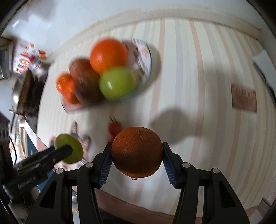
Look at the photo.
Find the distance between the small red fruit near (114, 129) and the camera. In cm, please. 17.6 centimeters
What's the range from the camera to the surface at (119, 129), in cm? 17.6 centimeters
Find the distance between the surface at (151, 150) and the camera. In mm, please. 93 millimeters
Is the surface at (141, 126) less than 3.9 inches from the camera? No
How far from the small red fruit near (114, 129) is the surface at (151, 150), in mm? 97 millimeters
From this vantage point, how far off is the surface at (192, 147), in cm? 14.5 centimeters
